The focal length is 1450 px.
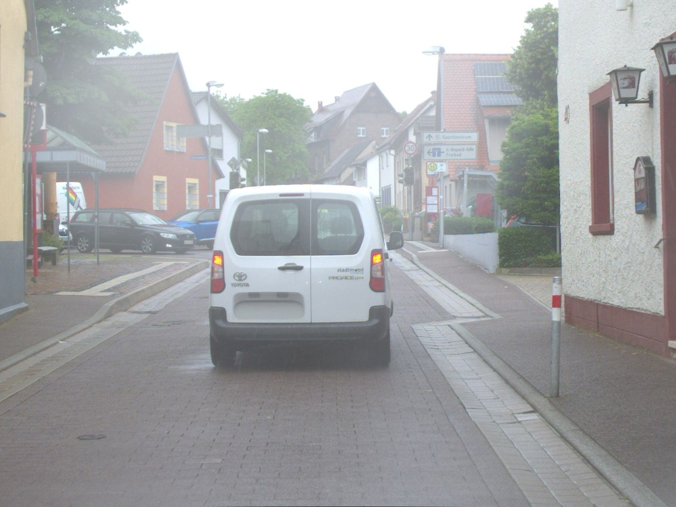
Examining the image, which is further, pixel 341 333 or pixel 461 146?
pixel 461 146

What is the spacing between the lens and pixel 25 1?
1988 centimetres

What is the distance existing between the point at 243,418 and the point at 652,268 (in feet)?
16.4

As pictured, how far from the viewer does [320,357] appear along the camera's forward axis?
1346 cm

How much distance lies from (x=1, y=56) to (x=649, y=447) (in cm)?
1216

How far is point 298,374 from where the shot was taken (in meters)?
13.7

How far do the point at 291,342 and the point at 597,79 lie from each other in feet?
17.8

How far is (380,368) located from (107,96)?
23.4m

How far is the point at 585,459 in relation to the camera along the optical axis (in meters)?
9.09

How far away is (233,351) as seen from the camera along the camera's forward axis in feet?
44.7

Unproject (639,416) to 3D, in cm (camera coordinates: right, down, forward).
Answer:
(213, 115, 1025)

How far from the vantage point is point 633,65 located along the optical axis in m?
14.6

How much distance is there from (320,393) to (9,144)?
26.9 ft

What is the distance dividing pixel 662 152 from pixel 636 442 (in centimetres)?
467

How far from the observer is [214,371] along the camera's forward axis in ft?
44.7

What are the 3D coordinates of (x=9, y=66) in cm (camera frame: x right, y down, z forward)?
(-430, -244, 1893)

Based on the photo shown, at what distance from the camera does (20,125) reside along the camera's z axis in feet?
64.6

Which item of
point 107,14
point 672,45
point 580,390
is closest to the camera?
point 580,390

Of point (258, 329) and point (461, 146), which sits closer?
point (258, 329)

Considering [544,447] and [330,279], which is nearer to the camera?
[544,447]

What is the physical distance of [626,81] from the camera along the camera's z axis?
1527 centimetres

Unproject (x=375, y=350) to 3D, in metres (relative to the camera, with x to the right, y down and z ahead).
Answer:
(0.36, 0.93, 13.96)

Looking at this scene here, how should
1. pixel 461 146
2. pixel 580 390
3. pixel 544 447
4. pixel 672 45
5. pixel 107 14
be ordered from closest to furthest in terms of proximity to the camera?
pixel 544 447, pixel 580 390, pixel 672 45, pixel 107 14, pixel 461 146
